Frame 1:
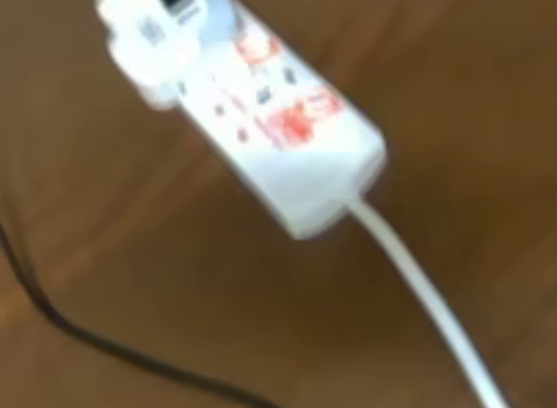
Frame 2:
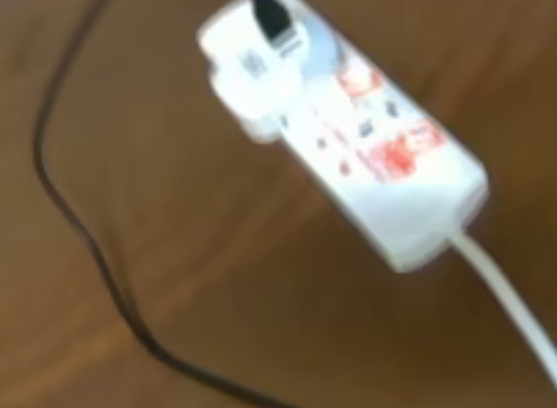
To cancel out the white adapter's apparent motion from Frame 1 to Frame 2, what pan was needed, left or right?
Right
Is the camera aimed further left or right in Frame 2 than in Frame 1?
Left
